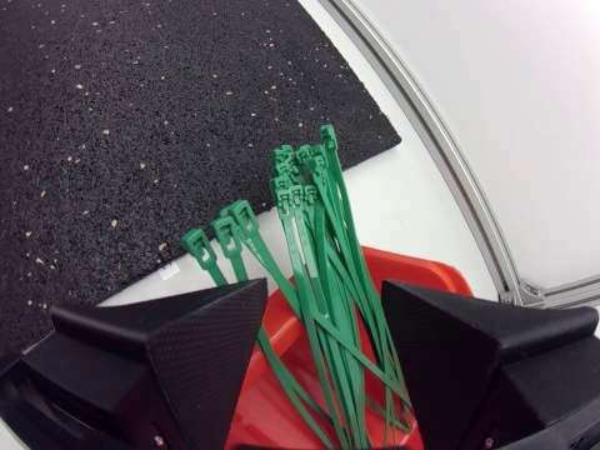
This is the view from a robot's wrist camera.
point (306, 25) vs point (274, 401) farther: point (306, 25)
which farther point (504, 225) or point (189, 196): point (504, 225)
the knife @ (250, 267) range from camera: no knife in this image
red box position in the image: (268, 388)
